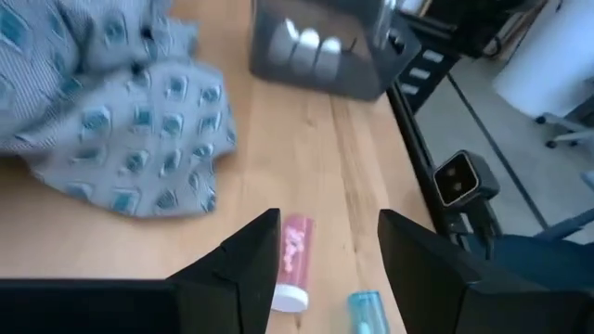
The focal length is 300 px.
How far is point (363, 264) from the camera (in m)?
0.23
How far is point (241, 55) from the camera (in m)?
0.36
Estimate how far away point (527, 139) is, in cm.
170.1
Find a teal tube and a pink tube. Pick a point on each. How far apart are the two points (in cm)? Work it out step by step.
Teal tube: at (365, 310), depth: about 19.2 cm
Pink tube: at (295, 262), depth: about 19.5 cm
Difference across the image: about 5.4 cm
Depth difference = 19.5 - 19.2 = 0.3 cm
Straight-line distance = sqrt(difference across the image^2 + depth difference^2) = sqrt(5.4^2 + 0.3^2) = 5.4 cm
